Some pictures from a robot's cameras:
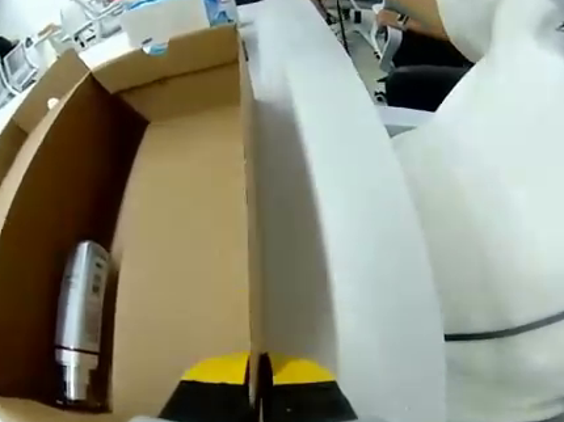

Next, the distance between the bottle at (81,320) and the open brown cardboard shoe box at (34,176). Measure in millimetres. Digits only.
115
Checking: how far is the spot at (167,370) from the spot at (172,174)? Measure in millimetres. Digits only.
167
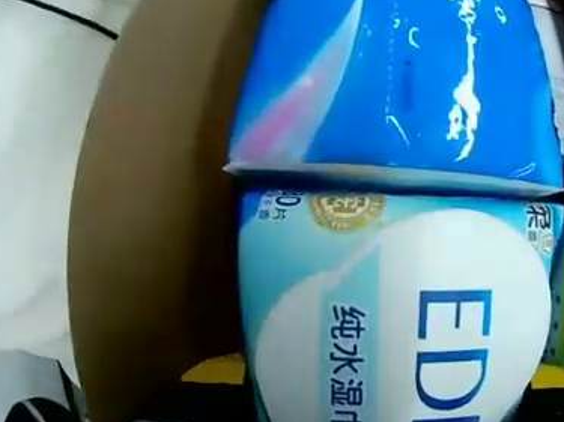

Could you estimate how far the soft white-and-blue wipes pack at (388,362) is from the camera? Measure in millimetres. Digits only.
64
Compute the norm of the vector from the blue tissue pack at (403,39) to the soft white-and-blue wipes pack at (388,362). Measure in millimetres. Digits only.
83
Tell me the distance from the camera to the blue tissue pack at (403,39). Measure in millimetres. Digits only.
73
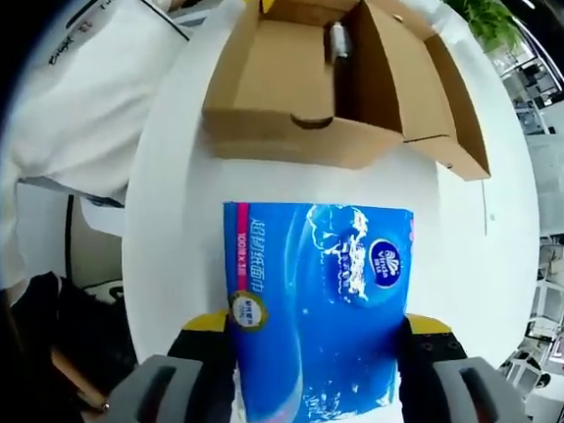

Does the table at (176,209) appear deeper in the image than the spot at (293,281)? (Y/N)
Y.
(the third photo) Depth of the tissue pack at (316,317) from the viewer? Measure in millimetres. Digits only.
66
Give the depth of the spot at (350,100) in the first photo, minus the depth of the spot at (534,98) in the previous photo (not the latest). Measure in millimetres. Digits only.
207
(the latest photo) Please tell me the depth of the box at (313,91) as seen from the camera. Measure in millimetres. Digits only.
234
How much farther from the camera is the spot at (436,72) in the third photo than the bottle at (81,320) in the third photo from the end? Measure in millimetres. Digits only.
63
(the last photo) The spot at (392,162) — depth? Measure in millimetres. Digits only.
236
